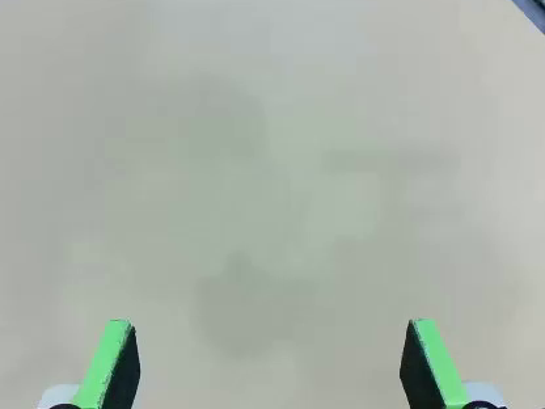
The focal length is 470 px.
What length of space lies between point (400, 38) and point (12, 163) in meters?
0.258

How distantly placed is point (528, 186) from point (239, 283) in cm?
21.8

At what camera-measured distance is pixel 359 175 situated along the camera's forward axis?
283mm

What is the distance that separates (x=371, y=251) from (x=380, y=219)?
2.0cm

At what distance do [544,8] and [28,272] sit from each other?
187.6 centimetres

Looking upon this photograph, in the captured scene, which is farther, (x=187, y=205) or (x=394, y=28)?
(x=394, y=28)

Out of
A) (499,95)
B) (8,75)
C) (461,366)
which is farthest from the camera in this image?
(499,95)

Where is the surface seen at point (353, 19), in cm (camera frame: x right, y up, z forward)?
(5.4, 12.3, 29.7)

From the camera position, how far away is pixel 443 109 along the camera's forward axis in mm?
302

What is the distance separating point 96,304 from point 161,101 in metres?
0.120

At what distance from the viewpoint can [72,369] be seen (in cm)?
23.4

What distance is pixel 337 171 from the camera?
0.918 feet

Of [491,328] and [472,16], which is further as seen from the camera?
[472,16]

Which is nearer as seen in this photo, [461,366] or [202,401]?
[202,401]

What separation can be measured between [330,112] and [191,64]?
0.288 feet

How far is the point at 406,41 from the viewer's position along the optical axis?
0.303 metres

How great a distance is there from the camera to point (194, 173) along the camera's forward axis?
26.2cm

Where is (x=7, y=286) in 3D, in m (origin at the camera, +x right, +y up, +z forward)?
(-0.146, -0.045, 0.232)

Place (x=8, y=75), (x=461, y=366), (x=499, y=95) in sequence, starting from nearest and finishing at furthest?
1. (x=8, y=75)
2. (x=461, y=366)
3. (x=499, y=95)

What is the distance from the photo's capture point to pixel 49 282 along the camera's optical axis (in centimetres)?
23.8

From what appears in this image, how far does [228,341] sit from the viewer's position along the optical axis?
0.254 m

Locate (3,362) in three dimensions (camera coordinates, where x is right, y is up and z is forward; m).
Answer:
(-0.150, -0.088, 0.226)

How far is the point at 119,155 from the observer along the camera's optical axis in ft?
0.835
